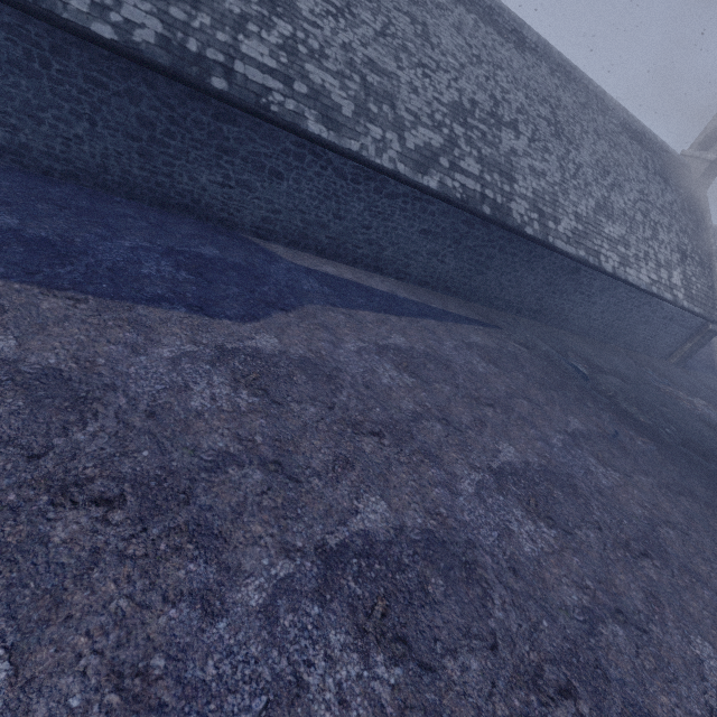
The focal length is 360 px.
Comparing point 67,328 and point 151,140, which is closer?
point 67,328

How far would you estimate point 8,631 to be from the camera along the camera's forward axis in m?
2.36

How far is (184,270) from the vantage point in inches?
272

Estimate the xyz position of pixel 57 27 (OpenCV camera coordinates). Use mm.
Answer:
(-5392, -5934, 6426)

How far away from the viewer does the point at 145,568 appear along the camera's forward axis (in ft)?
9.59

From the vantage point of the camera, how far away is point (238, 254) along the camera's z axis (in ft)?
27.8

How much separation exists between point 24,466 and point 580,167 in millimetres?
18487

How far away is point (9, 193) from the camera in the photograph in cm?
660

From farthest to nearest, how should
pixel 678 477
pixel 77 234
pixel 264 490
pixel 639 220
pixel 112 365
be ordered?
pixel 639 220, pixel 678 477, pixel 77 234, pixel 112 365, pixel 264 490

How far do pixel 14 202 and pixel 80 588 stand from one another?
716cm

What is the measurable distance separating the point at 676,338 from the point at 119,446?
25143 mm

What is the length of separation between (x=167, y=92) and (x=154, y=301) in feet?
16.4

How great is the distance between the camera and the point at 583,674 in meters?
3.70

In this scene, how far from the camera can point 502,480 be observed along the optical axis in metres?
5.72

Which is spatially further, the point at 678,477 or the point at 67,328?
the point at 678,477

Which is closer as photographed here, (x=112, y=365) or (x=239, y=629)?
(x=239, y=629)

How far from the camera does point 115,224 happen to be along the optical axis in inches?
286

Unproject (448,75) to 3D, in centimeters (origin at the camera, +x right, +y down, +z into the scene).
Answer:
(288, -903, 1145)

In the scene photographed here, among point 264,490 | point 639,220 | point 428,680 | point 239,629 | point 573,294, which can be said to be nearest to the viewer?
point 239,629

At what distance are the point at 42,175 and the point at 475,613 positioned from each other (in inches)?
437

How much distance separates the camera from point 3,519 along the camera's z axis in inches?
111

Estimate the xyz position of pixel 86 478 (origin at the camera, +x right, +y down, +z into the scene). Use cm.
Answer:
(-249, 110, 328)

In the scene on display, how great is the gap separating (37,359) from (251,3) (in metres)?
9.25
